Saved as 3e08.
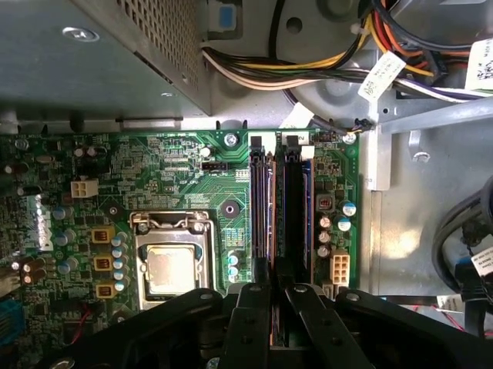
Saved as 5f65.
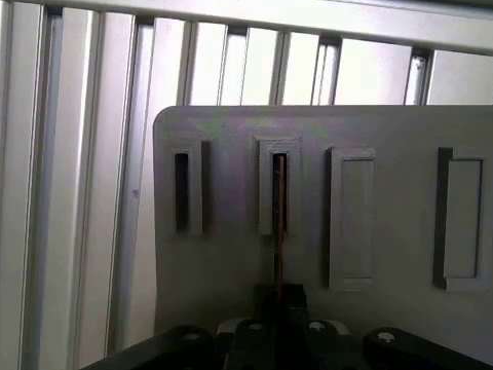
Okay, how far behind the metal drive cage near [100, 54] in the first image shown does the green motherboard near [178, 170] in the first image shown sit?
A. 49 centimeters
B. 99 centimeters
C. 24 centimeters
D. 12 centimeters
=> D
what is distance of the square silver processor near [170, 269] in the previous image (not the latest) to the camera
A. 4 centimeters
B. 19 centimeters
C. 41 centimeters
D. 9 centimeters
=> B
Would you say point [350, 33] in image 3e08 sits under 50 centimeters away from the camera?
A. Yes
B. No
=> A
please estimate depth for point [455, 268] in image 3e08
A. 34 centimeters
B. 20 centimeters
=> B
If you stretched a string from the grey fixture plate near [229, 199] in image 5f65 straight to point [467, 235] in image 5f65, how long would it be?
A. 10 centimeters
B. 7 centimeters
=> A
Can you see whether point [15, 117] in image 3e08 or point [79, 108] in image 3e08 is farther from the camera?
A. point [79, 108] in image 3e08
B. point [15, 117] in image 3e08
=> B
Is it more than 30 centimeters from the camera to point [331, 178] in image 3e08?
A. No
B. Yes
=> A
